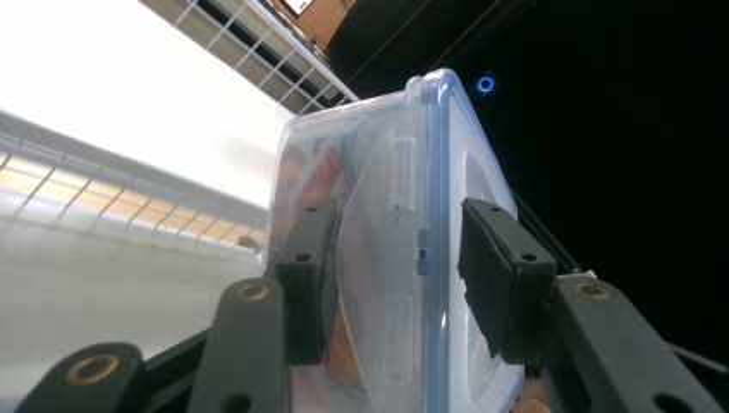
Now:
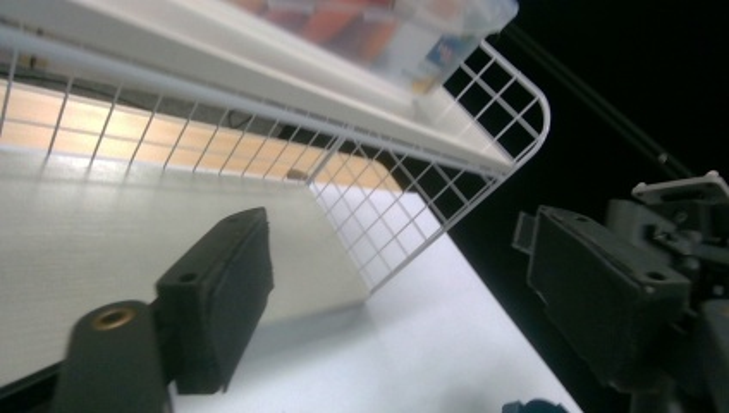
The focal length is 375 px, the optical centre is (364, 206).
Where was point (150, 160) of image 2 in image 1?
[115, 212]
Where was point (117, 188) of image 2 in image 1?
[80, 234]
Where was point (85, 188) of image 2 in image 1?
[51, 230]
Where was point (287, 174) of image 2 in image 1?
[239, 241]
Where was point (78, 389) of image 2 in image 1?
on the gripper
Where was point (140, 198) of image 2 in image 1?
[98, 245]
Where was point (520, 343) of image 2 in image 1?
out of view
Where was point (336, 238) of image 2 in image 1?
hidden
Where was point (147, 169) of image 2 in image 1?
[110, 219]
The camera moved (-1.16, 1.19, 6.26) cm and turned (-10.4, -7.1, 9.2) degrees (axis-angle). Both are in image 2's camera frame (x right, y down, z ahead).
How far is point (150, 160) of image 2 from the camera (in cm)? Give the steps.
Match in image 1: (115, 212)
Lens distortion: small
Without the rotation = (115, 212) rotated by (10.4, 7.1, -9.2) degrees = (175, 179)
Shift in x = 175 - 150 = 25 px
Pixels from centre = 175 - 364 = -189 px
Depth = (focal length × move right - pixels from centre × move ahead) / shift = (375 × (-1.16) - (-189) × 6.26) / 25 = (-435 - (-1183.14)) / 25 = 748.14 / 25 = 29.9 cm
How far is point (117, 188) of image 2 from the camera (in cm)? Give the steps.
Match in image 1: (80, 234)
Lens distortion: small
Without the rotation = (80, 234) rotated by (10.4, 7.1, -9.2) degrees = (151, 204)
Shift in x = 151 - 117 = 34 px
Pixels from centre = 151 - 364 = -213 px
Depth = (focal length × move right - pixels from centre × move ahead) / shift = (375 × (-1.16) - (-213) × 6.26) / 34 = (-435 - (-1333.38)) / 34 = 898.38 / 34 = 26.4 cm
